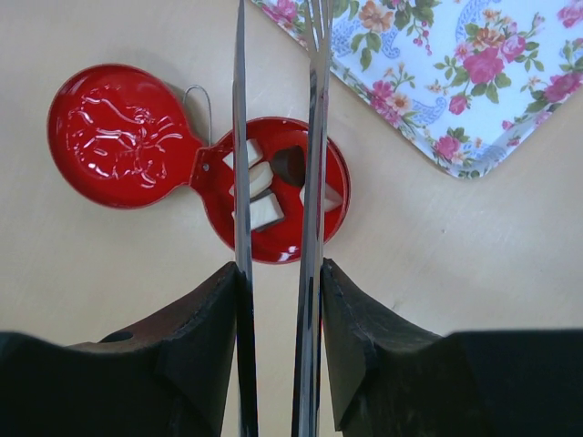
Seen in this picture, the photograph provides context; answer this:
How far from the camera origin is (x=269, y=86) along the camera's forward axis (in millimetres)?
287

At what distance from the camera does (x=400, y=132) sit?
27.2cm

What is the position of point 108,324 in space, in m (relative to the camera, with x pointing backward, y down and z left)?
(-0.353, 0.102, 0.182)

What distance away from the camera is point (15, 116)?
0.337 m

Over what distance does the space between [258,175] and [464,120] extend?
0.517ft

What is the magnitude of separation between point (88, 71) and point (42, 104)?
3.86 inches

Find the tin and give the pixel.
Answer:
(296, 235)

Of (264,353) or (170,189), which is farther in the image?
(264,353)

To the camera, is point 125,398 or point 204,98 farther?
point 204,98

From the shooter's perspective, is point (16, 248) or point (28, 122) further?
point (16, 248)

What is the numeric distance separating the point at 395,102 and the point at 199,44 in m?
0.166

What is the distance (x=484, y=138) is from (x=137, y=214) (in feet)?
0.966

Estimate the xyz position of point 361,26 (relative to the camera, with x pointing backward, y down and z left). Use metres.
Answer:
(-0.264, -0.144, -0.050)

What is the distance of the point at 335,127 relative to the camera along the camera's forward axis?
28.2 centimetres

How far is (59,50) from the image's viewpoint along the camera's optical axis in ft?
1.045

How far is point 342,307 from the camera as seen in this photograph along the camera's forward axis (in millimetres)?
94

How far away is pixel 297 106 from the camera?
0.937 ft

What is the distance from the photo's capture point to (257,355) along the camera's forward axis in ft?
1.065
